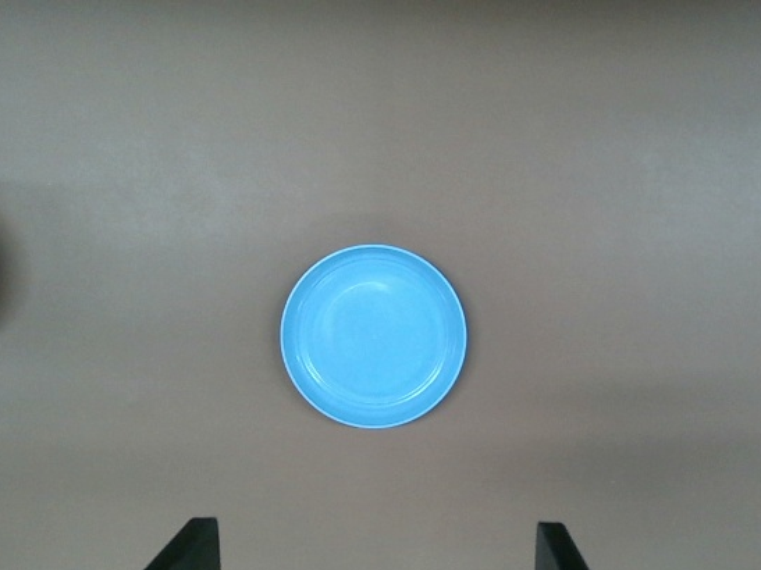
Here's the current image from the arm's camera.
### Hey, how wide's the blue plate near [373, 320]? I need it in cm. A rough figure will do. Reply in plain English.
Edge to edge, the blue plate near [373, 320] spans 20 centimetres.

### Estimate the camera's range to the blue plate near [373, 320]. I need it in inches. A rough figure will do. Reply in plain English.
The camera sees the blue plate near [373, 320] at a depth of 23 inches.

